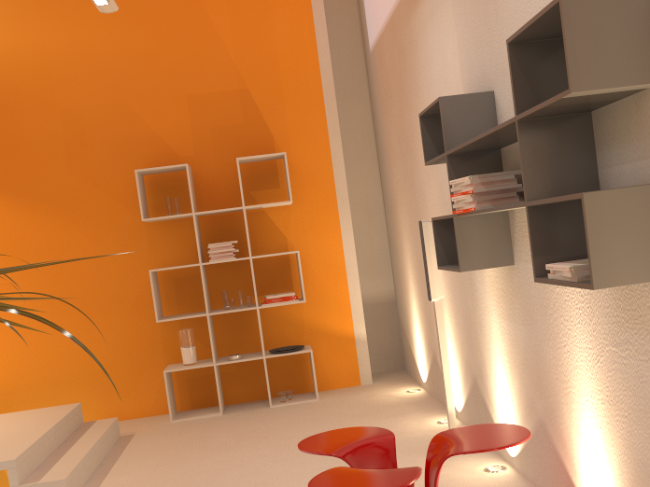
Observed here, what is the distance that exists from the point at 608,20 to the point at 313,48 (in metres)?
4.98

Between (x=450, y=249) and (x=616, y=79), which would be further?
(x=450, y=249)

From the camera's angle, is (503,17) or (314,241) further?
(314,241)

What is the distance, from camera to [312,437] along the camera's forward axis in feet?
11.5

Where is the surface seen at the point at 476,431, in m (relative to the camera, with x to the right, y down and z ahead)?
(0.60, 0.75, 3.24)

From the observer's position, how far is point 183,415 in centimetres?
666

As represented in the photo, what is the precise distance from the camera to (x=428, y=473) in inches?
127

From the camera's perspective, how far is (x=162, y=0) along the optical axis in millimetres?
6909

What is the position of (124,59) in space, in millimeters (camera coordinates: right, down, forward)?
(-1632, -1501, 6886)

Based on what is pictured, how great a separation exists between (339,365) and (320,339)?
0.28 metres

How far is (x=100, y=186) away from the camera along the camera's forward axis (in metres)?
6.87

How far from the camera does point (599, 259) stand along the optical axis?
2200mm

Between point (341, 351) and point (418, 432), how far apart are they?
194 cm

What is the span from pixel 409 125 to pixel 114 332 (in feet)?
9.87

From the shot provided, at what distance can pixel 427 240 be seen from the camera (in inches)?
177

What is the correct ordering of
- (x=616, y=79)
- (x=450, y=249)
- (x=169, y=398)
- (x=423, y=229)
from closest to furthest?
(x=616, y=79), (x=450, y=249), (x=423, y=229), (x=169, y=398)

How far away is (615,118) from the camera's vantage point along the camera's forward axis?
252 cm

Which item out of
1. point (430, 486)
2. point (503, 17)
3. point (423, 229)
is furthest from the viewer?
point (423, 229)

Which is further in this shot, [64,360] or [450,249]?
[64,360]

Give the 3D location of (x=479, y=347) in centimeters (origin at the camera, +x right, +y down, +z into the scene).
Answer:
(86, 58, 456)

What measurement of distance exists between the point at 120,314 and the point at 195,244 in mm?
842

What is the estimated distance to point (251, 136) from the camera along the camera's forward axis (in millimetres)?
6960

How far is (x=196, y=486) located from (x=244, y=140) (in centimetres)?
323
